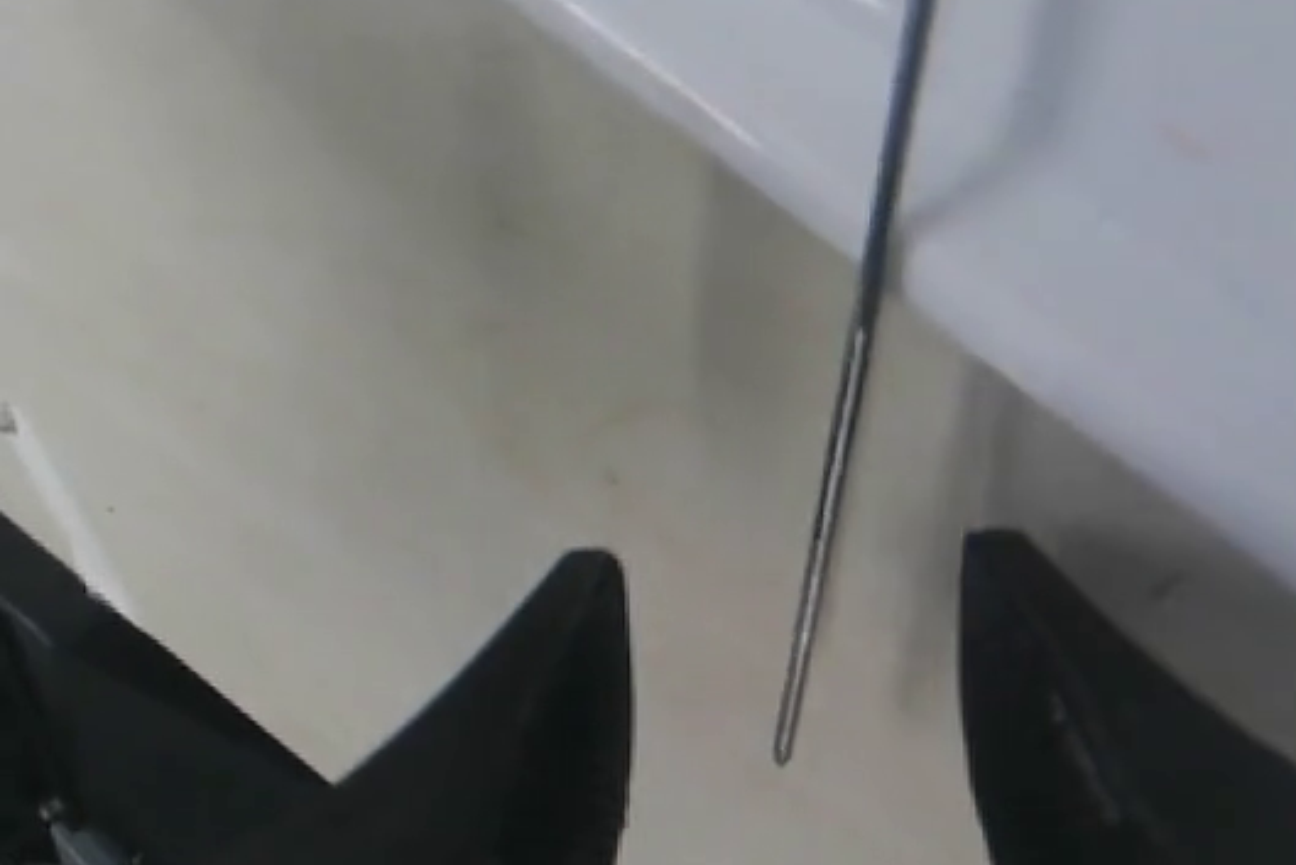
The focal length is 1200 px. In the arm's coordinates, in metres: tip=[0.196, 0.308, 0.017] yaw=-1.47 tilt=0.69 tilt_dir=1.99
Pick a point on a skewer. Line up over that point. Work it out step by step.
Skewer: pixel (858, 334)
Spot straight below the gripper: (907, 536)
Error right in the picture ≈ -0.009 m
Error up in the picture ≈ 0.023 m
Picture right, in the arm's axes = (cos(yaw), sin(yaw)) = (cos(-1.47), sin(-1.47)) = (0.101, -0.995)
Picture up, in the arm's axes = (-sin(yaw), cos(yaw)) = (0.995, 0.101)
Move = error right · picture right + error up · picture up = -0.009 · (0.101, -0.995) + 0.023 · (0.995, 0.101) = (0.022, 0.011) m
Goal = tip + move = (0.196, 0.308) + (0.022, 0.011) = (0.218, 0.319) m
Distance to move = √(0.022² + 0.011²) = 0.025 m
Lined up to begin with (within 0.02 m)? 0.025 ≥ 0.02, so no
